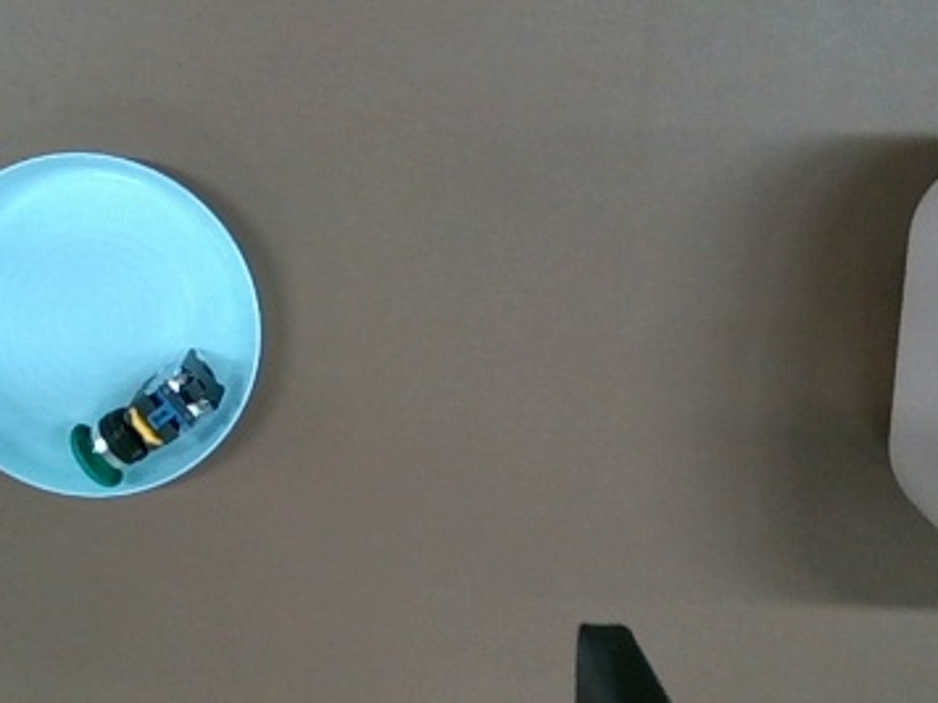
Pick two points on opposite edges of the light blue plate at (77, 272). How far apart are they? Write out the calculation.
Real size ≈ 18.2 cm
Edges: (86, 154), (86, 496)
Size in pixels = 496 − 154 = 342 px
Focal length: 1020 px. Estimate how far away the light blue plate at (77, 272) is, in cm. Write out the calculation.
Depth = focal length × real size ÷ size in pixels = 1020 × 18.2 ÷ 342 = 54.3 cm
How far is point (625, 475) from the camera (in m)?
0.551
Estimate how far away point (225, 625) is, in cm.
57.7
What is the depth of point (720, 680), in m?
0.567
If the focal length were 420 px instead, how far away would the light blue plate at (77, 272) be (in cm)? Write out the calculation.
Depth = focal length × real size ÷ size in pixels = 420 × 18.2 ÷ 342 = 22.4 cm
